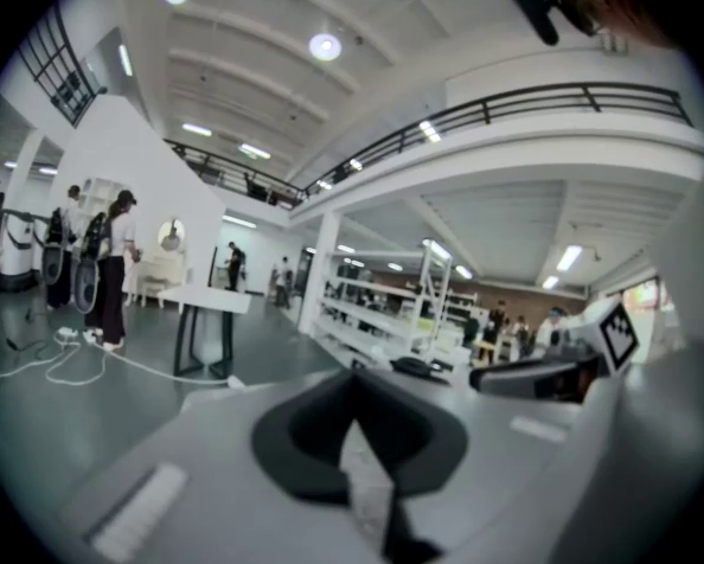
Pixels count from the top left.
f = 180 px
Depth of point 322,267 from the viewer?
A. 0.4 metres
B. 1.5 metres
C. 0.7 metres
D. 3.1 metres
Answer: D
Depth of point 256,271 from the viewer?
A. 3.2 metres
B. 5.5 metres
Answer: B
Depth of point 197,375 from the viewer?
A. 0.6 metres
B. 2.5 metres
C. 1.2 metres
D. 0.3 metres
Answer: C
